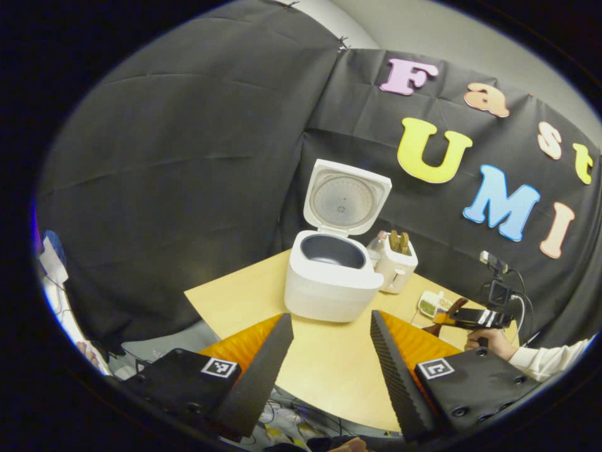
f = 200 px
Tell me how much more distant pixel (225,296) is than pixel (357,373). The front-to-back separation from pixel (357,373) back to pixel (225,296) is 19.4 centimetres.
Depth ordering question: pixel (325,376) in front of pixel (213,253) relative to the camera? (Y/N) Y
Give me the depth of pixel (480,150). Seen from the camera, pixel (480,150) lies at a depth of 56.3 centimetres.
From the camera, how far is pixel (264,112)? The distance from the camera to pixel (264,112) is 82.5 centimetres.
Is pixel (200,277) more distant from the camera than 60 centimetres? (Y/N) Y
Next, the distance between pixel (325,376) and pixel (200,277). Measured point to point, pixel (325,376) and pixel (200,277) are 89.3 centimetres apart.
